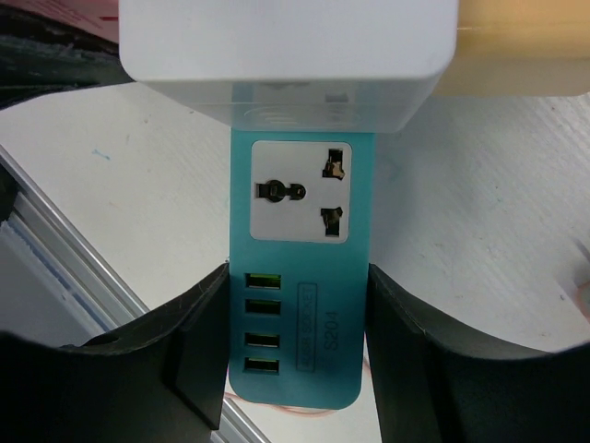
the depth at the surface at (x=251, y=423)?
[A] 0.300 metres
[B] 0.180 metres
A

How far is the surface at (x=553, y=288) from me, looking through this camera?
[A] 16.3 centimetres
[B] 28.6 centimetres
A

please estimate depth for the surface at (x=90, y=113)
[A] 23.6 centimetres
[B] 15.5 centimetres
A

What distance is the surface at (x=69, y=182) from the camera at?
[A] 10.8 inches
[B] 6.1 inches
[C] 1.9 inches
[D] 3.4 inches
A

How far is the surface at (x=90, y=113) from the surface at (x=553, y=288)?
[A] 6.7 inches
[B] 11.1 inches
B

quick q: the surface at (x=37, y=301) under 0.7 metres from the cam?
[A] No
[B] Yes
B

